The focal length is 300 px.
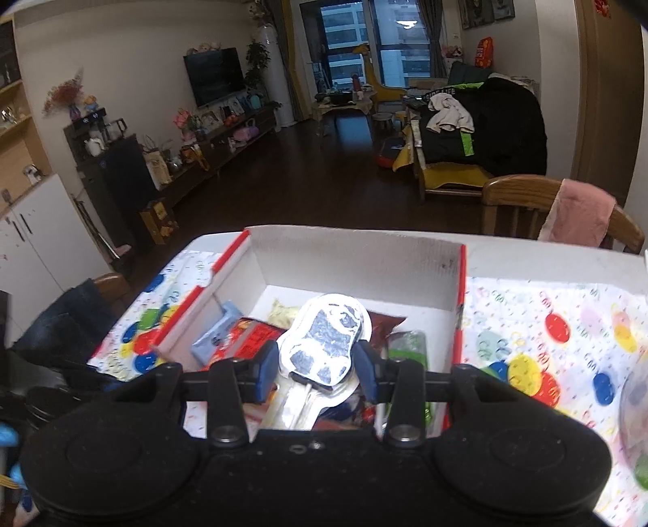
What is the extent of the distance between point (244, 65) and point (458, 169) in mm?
3548

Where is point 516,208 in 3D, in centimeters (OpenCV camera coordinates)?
(47.4, -16.1, 59.7)

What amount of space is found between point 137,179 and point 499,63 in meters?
3.136

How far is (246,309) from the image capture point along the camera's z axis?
417mm

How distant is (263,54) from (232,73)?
618mm

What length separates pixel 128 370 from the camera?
376 mm

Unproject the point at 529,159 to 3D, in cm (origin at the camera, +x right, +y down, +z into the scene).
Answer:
(125.3, -68.8, 136.5)

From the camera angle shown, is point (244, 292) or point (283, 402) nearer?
point (283, 402)

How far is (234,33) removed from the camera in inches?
121.87

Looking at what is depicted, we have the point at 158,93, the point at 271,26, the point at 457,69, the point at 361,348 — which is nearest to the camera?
the point at 361,348

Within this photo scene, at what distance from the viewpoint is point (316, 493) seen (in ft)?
0.136

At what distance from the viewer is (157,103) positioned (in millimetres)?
2332

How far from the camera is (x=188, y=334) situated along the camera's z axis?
1.030 ft

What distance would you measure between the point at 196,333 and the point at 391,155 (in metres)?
2.451

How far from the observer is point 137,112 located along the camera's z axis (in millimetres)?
2140

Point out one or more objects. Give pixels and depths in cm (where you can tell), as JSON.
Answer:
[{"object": "red box", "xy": [356, 259], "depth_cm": 36.9}, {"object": "pink cloth", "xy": [579, 214]}, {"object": "lollipop", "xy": [324, 344], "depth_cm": 14.7}, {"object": "wooden chair", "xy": [522, 198], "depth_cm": 56.7}]

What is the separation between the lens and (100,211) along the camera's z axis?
193.4 centimetres
